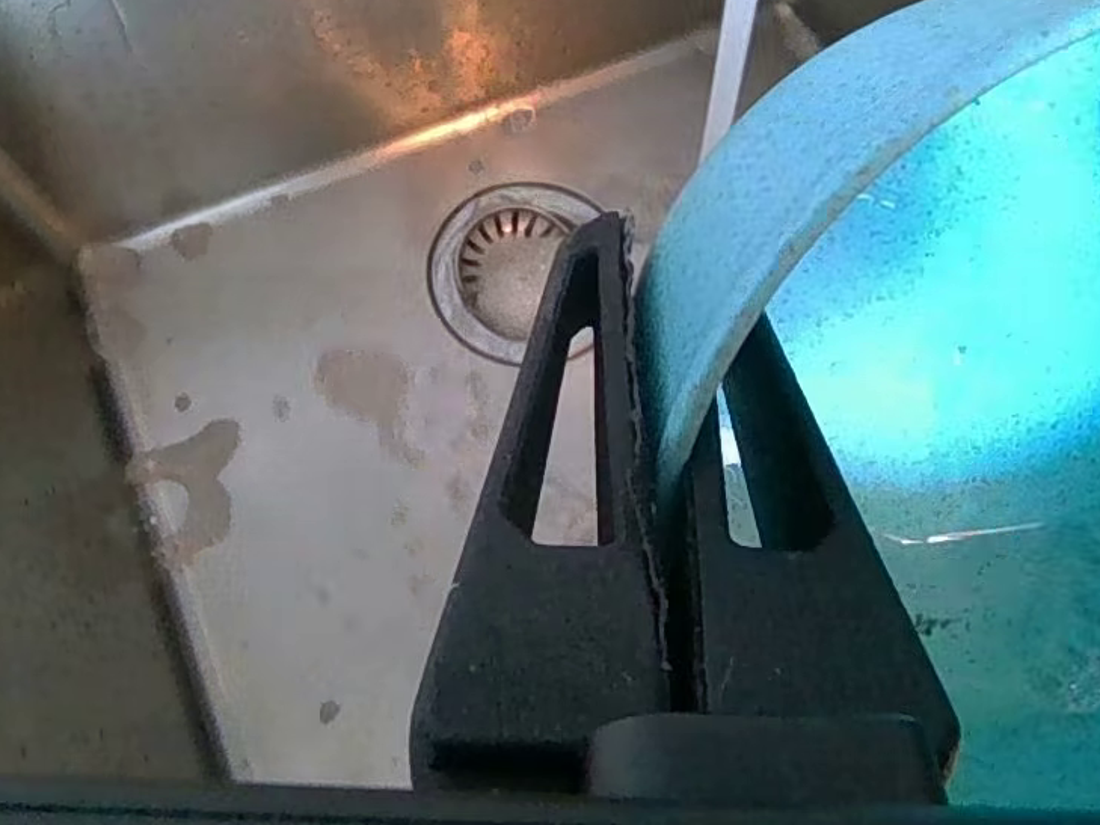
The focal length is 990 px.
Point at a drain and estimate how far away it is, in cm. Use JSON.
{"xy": [507, 226], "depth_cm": 57.6}
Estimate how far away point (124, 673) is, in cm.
38.5
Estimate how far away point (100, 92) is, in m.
0.449
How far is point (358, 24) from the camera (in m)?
0.484
